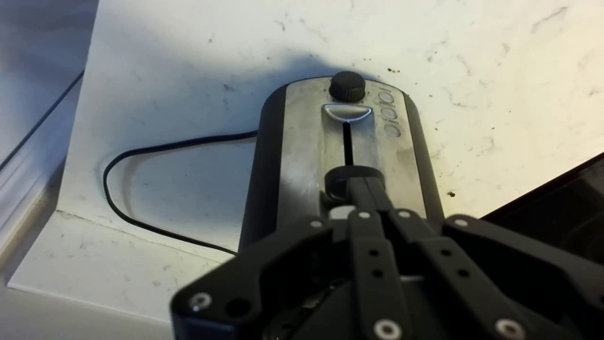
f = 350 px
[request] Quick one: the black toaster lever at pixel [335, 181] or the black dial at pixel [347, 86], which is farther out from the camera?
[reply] The black dial.
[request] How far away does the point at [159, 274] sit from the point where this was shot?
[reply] Around 52 cm.
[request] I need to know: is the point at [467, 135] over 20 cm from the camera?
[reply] Yep.
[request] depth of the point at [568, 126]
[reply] Around 35 cm.
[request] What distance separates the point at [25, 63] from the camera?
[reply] Around 62 cm.
